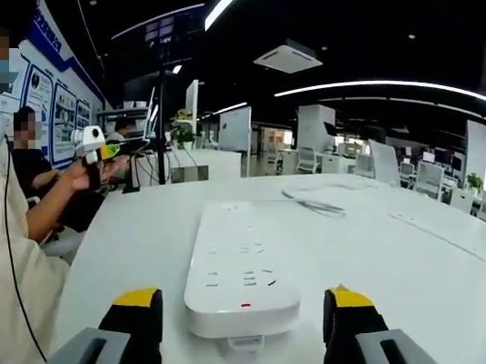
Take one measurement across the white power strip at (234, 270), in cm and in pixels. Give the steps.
True size ≈ 6.7 cm
Endpoints: (188, 273), (285, 267)
Size in pixels = √((285 − 188)² + (273 − 267)²) = 97 px
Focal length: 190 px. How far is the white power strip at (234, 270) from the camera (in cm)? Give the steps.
Depth = focal length × true size / size in pixels = 190 × 6.7 / 97 = 13.1 cm
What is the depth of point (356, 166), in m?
3.010
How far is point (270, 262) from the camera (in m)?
0.136
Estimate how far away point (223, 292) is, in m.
0.104
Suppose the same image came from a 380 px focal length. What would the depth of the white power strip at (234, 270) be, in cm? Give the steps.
Depth = focal length × true size / size in pixels = 380 × 6.7 / 97 = 26.2 cm
